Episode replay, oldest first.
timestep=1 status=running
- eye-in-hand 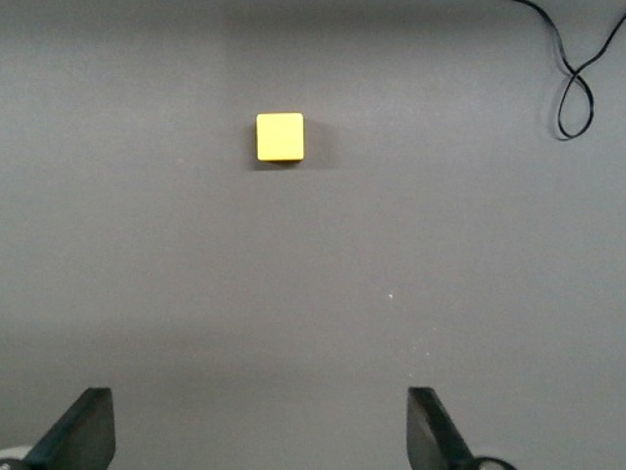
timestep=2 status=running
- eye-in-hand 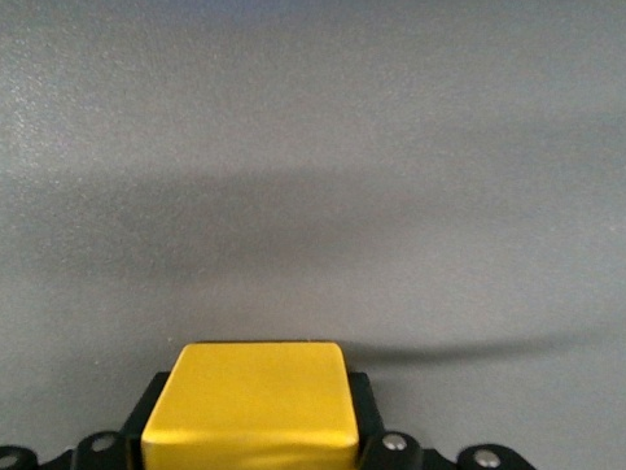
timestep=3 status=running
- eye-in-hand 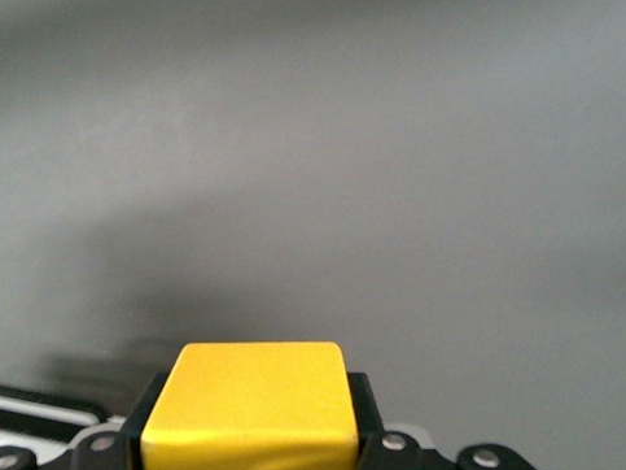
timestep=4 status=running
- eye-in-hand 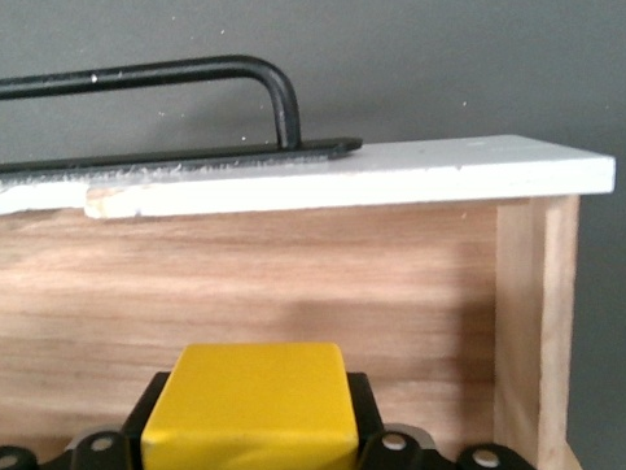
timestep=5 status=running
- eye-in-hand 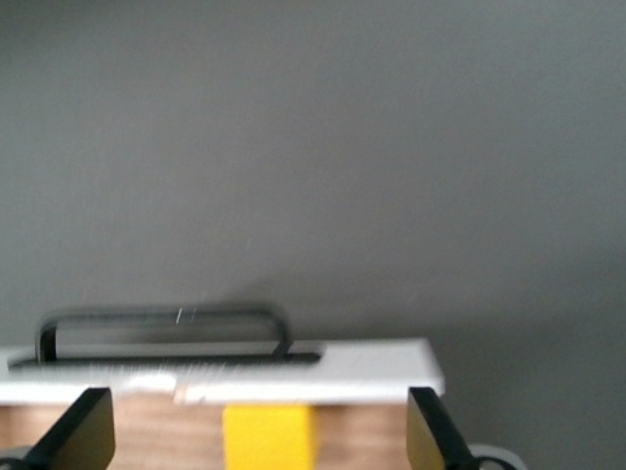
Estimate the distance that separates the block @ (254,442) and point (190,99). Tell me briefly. Straight line: 28.8 cm.
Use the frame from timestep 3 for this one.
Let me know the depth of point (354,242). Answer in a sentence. That's 52.1 cm.
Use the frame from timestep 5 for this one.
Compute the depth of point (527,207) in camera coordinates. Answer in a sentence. The depth is 42.2 cm.
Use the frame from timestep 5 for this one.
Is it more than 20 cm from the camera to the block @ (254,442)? yes
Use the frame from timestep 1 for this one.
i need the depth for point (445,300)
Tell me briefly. Depth: 61.5 cm.
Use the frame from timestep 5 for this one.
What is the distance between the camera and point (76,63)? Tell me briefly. Close to 44.0 cm.
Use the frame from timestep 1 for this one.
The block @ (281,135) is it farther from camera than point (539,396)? no
